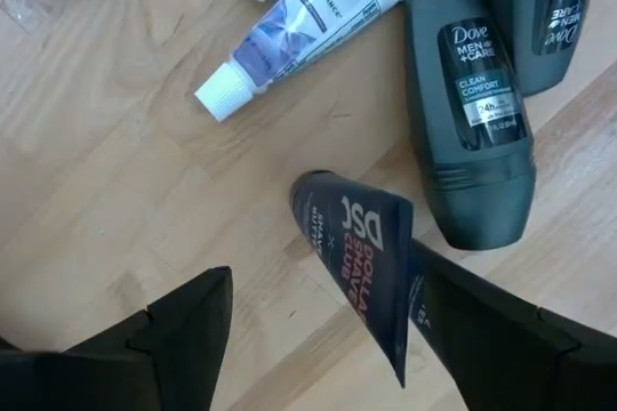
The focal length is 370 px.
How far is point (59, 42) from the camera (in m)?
0.149
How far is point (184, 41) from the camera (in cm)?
15.4
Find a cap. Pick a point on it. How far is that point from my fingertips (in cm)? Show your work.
Where the fingertips would meet: at (326, 274), depth ≈ 11.0 cm
Cap: at (224, 93), depth ≈ 14.2 cm
Ahead = object depth − fingertip depth = 14.2 − 11.0 = 3.2 cm
Right of the fingertips ≈ -3.6 cm
Down from the fingertips ≈ -6.4 cm
Distance = √(ahead² + right² + down²) = √(3.2² + (-3.6)² + (-6.4)²) = 8.0 cm
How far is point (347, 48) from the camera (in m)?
0.163
